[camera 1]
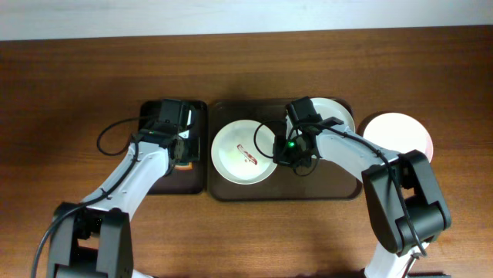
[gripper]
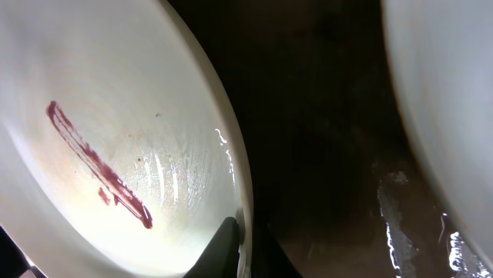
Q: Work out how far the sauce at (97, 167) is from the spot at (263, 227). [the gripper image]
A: Approx. 3.8 in.
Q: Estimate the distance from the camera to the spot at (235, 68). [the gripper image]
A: Approx. 3.1 in.
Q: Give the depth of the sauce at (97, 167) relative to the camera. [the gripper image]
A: Approx. 5.1 in.
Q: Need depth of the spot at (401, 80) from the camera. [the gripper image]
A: Approx. 2.4 in.
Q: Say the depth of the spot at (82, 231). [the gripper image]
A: Approx. 6.5 in.
